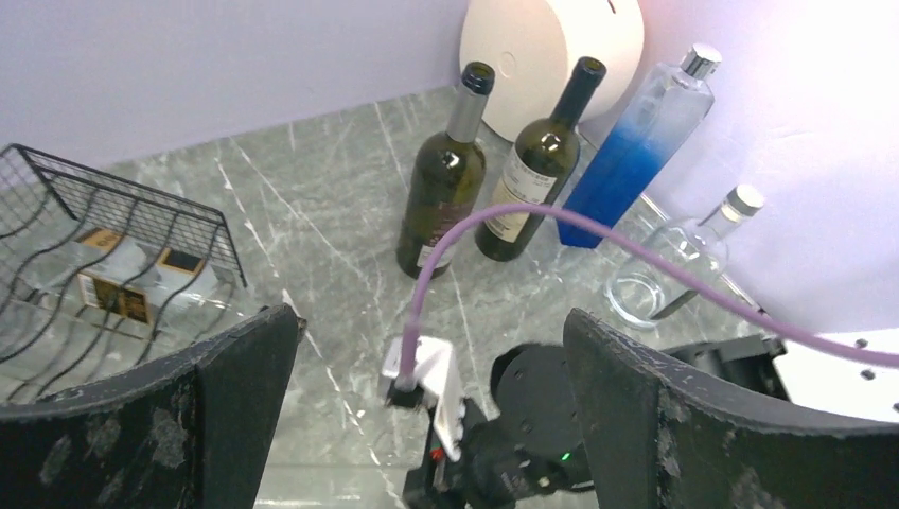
which is closer to the gripper fingertips, the black cap at <478, 76> or the rack at <123, 278>? The black cap.
Could you work out how the labelled bottle at <544, 153> must move to reach the rack at <123, 278>, in terms of the camera's left/right, up/down and forward/back? Report lengths in cm. Roughly is fine. Left: 41 cm, then down: 13 cm, then back: 6 cm.
